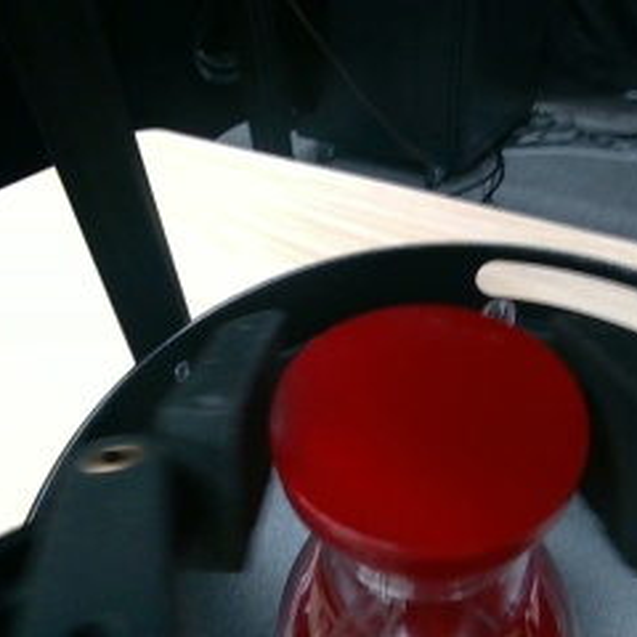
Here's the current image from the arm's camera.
1. How far away does the red lid sit from the point where this was shot? Measure in millimetres. Roughly is fine. Reply in plain English.
Looking through the camera, the red lid is about 73 mm away.
2. Quick one: is the red lid under 20 mm wide? Return a boolean.
False
